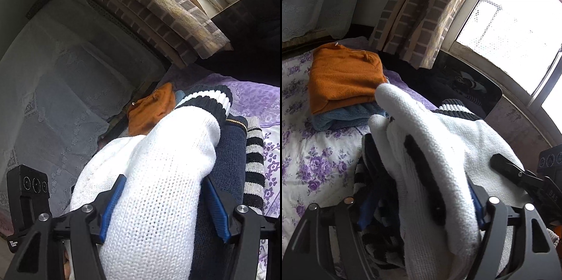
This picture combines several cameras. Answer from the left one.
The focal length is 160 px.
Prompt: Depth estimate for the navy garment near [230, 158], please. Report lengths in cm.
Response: 12.3 cm

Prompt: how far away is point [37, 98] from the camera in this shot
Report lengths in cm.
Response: 80.5 cm

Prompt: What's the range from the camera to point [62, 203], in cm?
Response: 101.0 cm

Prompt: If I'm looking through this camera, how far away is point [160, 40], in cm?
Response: 45.3 cm

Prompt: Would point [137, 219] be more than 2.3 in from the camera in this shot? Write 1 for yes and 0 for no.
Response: 1

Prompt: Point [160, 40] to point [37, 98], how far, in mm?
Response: 792 mm

